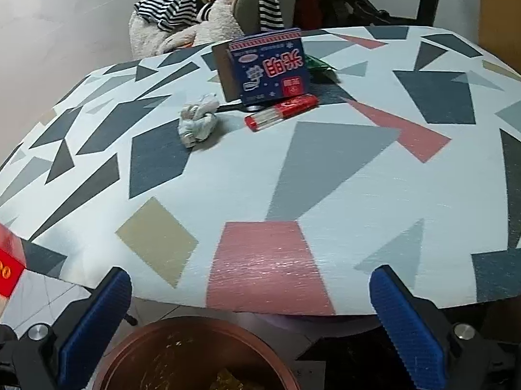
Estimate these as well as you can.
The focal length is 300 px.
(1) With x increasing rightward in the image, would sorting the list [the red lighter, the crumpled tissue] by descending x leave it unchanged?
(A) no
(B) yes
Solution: (B) yes
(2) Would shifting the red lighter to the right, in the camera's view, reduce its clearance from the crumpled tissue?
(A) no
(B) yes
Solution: (A) no
